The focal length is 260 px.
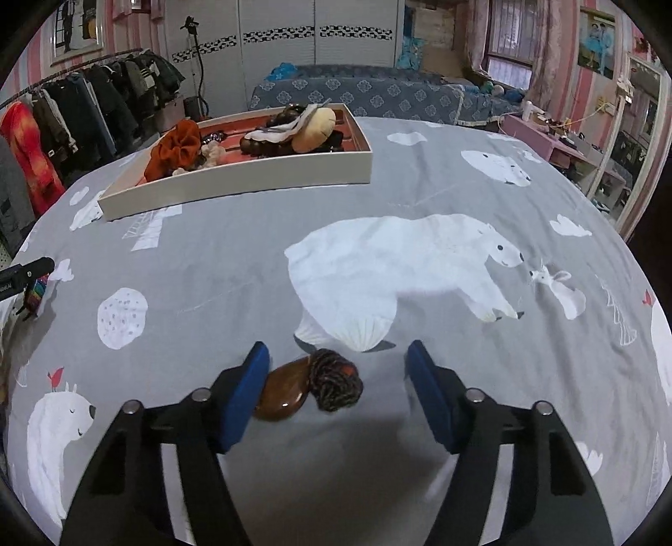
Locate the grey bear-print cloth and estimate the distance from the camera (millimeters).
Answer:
[235,261], 179 millimeters

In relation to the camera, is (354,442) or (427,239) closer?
(354,442)

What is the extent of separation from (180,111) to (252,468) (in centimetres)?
334.4

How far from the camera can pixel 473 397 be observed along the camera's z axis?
0.223ft

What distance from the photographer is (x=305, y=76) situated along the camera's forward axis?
2.22 m

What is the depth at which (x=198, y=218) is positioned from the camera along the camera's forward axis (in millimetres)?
217

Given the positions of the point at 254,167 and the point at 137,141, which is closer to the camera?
the point at 254,167

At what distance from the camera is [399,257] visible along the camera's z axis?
0.580 feet

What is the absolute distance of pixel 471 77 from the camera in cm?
220.4

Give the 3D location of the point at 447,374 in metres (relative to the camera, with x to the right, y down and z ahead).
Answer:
(0.041, 0.037, 0.085)

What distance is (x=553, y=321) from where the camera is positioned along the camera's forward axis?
0.13 meters

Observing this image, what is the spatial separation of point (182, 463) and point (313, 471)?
0.234 ft

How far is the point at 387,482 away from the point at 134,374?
155 millimetres

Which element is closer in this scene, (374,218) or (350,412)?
(350,412)

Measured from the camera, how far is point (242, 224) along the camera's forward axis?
206 mm

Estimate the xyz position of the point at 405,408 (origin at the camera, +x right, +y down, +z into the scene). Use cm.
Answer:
(3.4, 6.5, 11.2)

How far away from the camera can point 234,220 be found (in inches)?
8.28

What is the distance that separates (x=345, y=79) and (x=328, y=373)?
1.56 meters
